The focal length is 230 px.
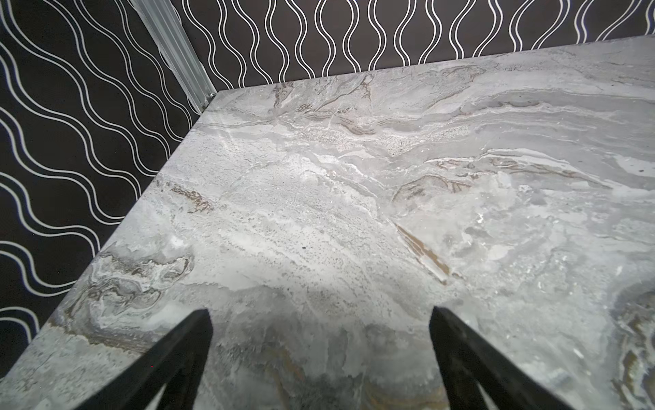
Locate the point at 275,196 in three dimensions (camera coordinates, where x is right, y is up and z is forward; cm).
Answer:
(-4.6, -0.4, 22.5)

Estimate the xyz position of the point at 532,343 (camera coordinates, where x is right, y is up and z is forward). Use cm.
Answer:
(11.4, -7.7, 12.4)

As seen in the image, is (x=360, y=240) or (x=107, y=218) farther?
(x=107, y=218)

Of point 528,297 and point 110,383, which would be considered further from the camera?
point 528,297

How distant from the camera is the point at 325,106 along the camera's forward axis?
317 mm

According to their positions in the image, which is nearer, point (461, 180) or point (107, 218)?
point (461, 180)

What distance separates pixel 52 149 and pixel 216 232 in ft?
0.674

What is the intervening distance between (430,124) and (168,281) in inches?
11.35

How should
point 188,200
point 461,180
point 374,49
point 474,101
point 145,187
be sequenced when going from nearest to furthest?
point 461,180
point 188,200
point 474,101
point 145,187
point 374,49

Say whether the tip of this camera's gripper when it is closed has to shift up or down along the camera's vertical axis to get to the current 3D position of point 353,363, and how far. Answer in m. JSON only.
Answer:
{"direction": "down", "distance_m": 0.041}

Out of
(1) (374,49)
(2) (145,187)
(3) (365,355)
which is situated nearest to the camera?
(3) (365,355)

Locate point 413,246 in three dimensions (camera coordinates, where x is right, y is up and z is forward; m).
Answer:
(0.068, -0.038, 0.169)

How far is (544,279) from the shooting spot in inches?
5.59

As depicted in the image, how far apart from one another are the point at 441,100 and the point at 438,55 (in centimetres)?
15.1

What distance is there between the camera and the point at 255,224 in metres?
0.208

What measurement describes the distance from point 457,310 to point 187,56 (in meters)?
0.505

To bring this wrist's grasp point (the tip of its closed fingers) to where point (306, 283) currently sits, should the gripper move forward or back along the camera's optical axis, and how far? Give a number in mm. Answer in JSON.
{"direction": "forward", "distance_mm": 72}

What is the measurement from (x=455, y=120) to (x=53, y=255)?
0.449 meters

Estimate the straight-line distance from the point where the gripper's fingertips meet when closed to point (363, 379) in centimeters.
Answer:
6.1

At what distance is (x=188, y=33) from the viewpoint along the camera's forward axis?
1.285 feet

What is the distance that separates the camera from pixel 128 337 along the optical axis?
0.532ft

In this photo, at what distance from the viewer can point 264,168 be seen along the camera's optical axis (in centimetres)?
25.5

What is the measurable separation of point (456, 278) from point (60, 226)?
38.0 centimetres

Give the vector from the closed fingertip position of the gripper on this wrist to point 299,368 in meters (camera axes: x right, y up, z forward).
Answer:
(-0.013, -0.046, 0.040)

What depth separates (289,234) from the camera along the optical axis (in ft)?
0.638

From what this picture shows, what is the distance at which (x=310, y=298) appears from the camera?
15.8 cm

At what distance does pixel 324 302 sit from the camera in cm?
15.5
